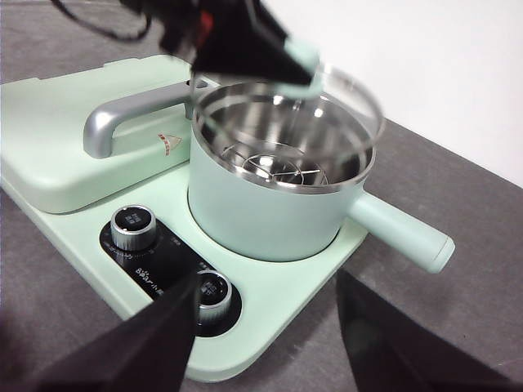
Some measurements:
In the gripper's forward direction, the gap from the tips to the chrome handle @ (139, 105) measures 21.6 centimetres.
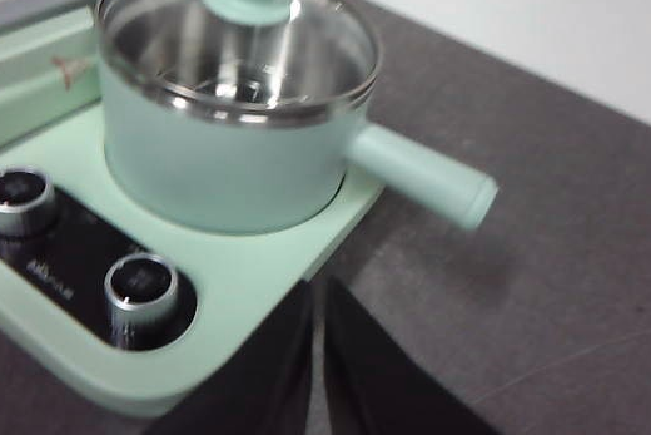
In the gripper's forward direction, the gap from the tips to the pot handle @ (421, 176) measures 17.1 centimetres.
